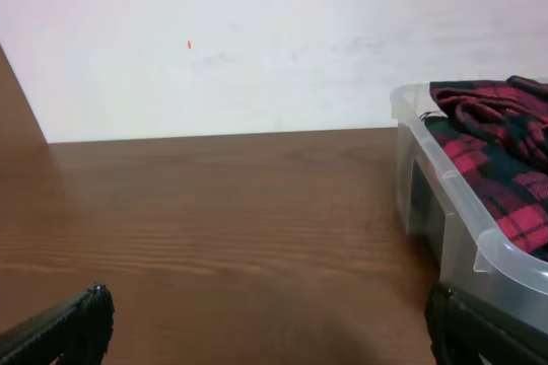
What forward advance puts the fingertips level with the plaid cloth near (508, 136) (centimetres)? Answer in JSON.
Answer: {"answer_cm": 16.3}
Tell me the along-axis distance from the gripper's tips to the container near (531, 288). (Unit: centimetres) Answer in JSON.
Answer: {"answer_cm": 3.2}
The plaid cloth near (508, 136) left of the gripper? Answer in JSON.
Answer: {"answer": false}
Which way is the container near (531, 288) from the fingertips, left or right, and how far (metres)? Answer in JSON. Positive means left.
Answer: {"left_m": -0.112}
